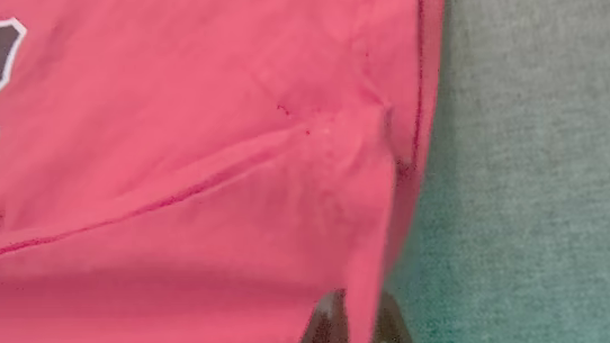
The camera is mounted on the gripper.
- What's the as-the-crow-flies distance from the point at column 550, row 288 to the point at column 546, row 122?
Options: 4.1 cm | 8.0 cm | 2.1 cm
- 4.1 cm
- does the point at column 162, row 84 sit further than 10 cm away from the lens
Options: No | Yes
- Yes
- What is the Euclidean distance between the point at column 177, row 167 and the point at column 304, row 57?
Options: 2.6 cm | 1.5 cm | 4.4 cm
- 4.4 cm
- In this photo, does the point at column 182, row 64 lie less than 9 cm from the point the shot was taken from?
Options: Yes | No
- No
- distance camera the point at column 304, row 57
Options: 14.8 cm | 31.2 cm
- 14.8 cm
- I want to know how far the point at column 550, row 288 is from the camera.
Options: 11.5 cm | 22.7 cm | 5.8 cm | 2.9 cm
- 11.5 cm
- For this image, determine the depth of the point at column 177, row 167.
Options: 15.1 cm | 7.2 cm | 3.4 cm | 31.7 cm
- 15.1 cm
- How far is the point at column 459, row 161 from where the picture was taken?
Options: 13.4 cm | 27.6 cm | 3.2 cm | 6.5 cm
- 13.4 cm
